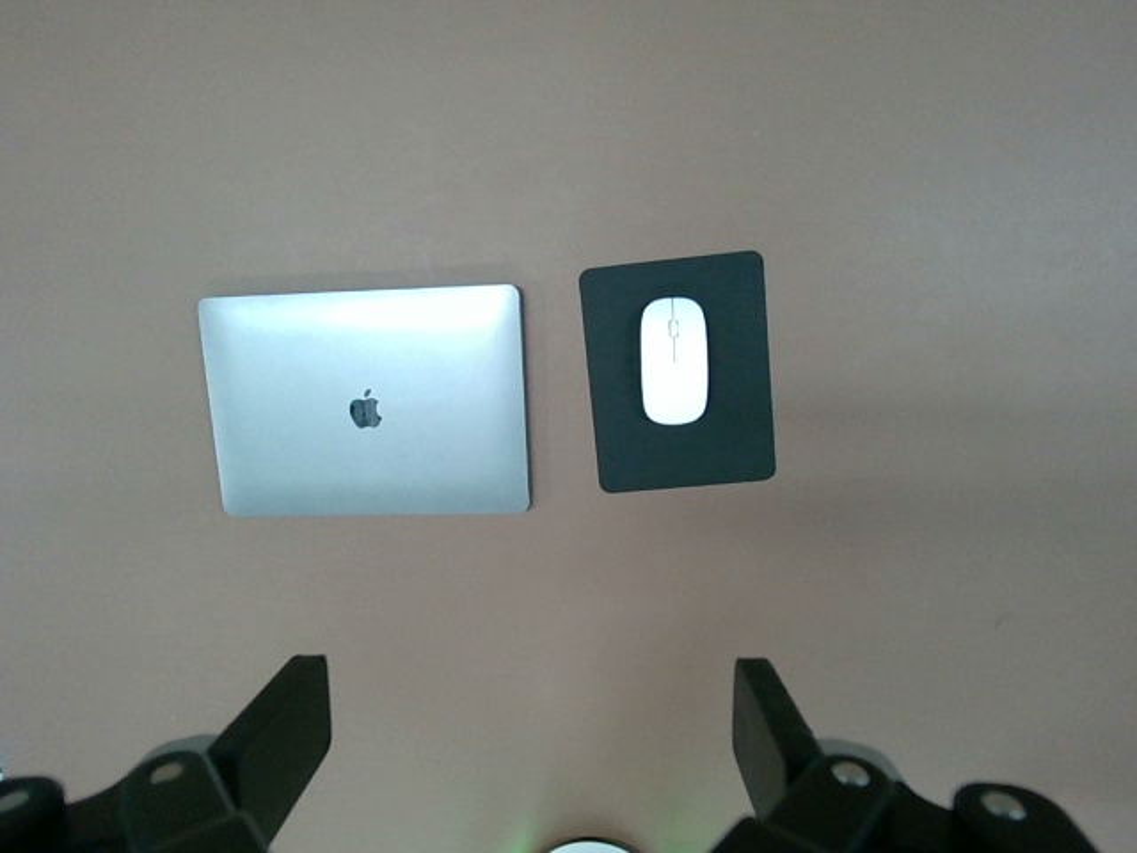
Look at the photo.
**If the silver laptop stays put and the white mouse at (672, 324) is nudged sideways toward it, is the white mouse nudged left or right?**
left

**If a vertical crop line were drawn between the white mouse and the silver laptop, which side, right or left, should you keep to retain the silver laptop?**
left

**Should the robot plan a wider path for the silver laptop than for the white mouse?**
yes

